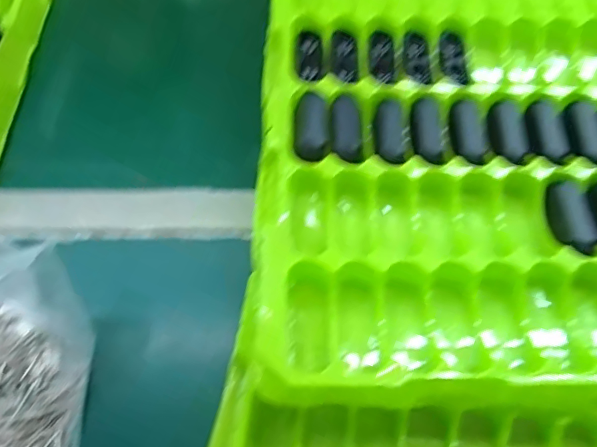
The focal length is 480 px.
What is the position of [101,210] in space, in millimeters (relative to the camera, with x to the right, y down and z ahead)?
(-169, -11, 430)

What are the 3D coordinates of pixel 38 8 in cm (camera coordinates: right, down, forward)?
(-27.1, -22.4, 52.6)

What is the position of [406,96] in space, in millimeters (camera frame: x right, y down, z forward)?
(86, -100, 378)

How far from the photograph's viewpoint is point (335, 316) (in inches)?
12.13

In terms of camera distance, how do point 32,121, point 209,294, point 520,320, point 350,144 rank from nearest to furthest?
point 520,320
point 350,144
point 209,294
point 32,121

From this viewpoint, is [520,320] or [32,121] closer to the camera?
[520,320]

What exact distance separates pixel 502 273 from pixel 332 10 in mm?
264

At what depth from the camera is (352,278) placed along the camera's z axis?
31.4cm

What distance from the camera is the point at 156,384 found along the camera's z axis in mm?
360

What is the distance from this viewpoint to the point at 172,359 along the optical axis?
0.37 m

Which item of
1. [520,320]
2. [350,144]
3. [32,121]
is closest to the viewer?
[520,320]

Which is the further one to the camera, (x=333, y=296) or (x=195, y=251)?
(x=195, y=251)

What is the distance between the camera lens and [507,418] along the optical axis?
0.28m

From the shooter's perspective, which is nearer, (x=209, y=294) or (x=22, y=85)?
(x=209, y=294)

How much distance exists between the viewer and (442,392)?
269mm

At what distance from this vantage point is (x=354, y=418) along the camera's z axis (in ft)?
0.98

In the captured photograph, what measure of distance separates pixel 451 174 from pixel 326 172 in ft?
0.31

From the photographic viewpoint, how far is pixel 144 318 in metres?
0.36

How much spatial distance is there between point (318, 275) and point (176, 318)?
12.8 cm

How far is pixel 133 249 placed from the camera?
1.169 feet

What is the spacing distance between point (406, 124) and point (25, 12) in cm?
40.6

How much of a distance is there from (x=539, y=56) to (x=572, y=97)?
5.9cm

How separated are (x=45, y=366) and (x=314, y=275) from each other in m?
0.18
